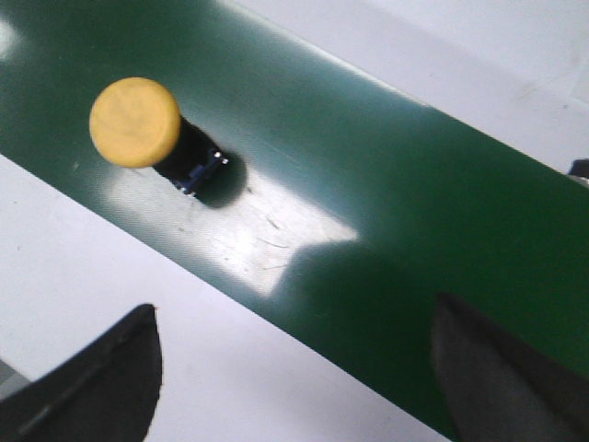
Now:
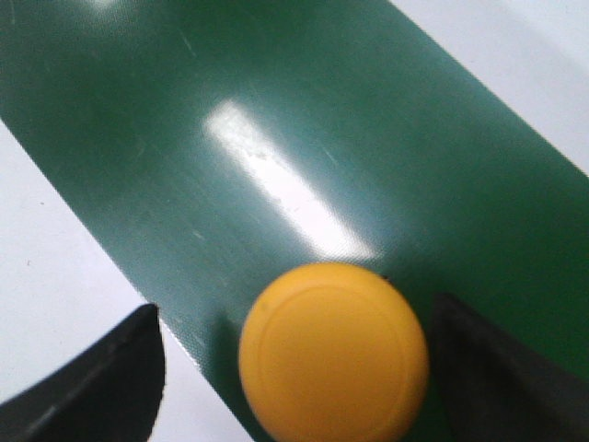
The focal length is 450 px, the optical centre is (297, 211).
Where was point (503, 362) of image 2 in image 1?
on the gripper
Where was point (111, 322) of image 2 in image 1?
[97, 270]
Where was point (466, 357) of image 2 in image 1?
on the gripper
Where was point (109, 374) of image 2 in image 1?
on the gripper
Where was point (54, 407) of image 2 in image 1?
on the gripper
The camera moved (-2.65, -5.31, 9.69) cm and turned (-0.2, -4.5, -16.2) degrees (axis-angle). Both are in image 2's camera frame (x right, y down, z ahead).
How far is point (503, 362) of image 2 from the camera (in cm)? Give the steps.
In image 1: it moves with the camera, so can't triangulate
Depth by eye ≈ 8.1 cm
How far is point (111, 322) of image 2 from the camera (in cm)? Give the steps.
In image 1: (97, 270)
Lens distortion: small
With the camera's turn undone = (97, 270) rotated by (0.2, 4.5, 16.2) degrees = (130, 215)
Shift in y = 215 - 322 = -107 px
Pixels from centre = 215 - 211 = 4 px
Depth = (focal length × move down - pixels from centre × move ahead) / shift = (450 × (-5.31) - 4 × 9.69) / (-107) = (-2389.5 - 38.76) / (-107) = -2428.26 / (-107) = 22.7 cm
